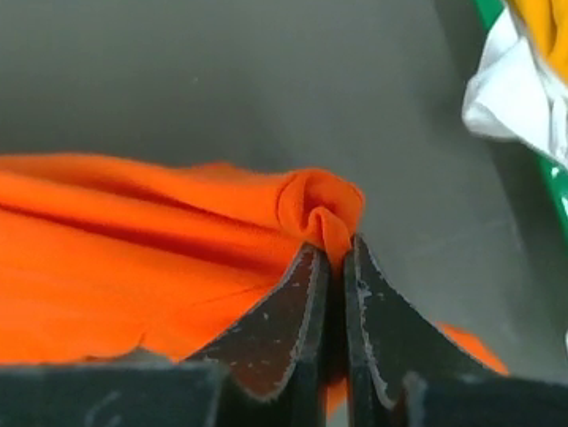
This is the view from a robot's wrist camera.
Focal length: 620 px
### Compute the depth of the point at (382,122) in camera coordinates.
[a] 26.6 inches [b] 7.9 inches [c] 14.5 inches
c

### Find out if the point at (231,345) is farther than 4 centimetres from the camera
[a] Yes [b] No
a

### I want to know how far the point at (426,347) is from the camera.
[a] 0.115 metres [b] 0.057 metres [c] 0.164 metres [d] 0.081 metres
d

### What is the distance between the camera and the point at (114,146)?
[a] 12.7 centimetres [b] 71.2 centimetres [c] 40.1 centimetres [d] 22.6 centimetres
c

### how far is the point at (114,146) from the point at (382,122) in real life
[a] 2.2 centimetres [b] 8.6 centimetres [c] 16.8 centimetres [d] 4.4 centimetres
c

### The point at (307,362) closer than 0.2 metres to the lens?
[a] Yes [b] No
a

